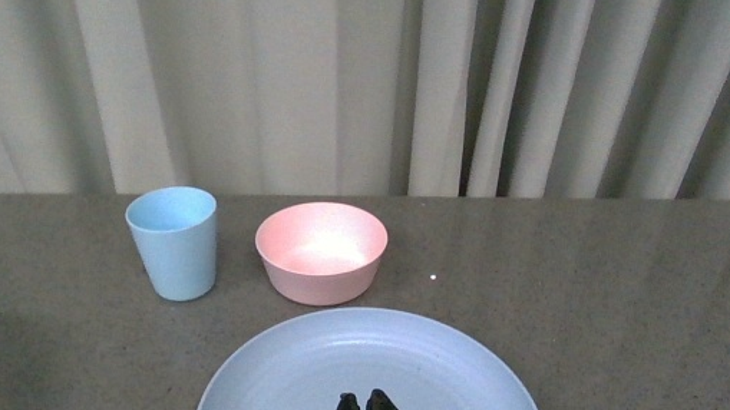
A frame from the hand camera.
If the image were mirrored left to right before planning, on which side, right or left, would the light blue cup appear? right
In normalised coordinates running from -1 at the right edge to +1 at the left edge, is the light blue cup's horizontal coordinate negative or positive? positive
